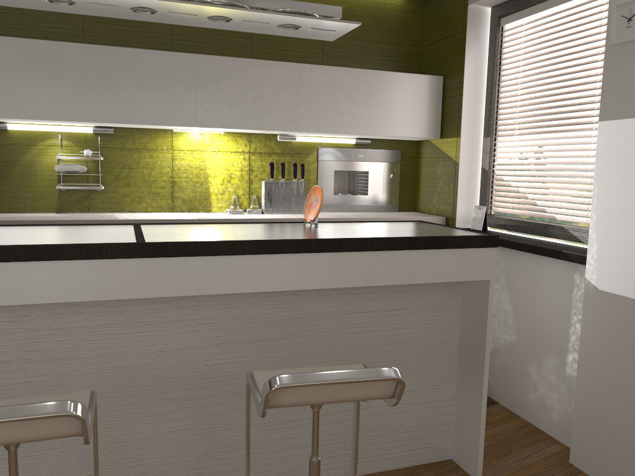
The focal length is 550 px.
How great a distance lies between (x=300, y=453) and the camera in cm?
242

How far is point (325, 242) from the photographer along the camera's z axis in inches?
82.9

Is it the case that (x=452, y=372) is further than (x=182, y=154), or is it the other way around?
(x=182, y=154)

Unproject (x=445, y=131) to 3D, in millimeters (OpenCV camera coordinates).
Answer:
(900, -748, 3866)

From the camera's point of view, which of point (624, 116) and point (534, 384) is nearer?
point (624, 116)

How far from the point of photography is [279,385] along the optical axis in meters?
1.43

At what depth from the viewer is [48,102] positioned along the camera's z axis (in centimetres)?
305

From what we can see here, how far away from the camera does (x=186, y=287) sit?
196 centimetres

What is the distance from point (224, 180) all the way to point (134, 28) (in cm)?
110

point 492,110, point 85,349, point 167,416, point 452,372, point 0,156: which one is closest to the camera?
point 85,349

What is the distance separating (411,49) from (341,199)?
1239mm

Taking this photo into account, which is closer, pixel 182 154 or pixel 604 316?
pixel 604 316

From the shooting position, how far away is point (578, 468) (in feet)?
8.66

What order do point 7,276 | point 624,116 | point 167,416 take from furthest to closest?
1. point 624,116
2. point 167,416
3. point 7,276

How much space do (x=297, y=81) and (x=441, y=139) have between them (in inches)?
44.5

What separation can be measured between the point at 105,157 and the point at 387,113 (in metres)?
1.87

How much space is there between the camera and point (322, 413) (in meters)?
2.43

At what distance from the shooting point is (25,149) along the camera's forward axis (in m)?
3.34

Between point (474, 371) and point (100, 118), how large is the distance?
2.44 m

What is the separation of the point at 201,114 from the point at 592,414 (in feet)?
8.67

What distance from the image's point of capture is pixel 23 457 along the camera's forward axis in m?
2.04

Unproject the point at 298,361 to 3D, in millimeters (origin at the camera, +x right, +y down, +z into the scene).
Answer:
(-81, 529, 2362)

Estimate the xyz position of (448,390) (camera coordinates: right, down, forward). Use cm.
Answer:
(63, 73, 264)
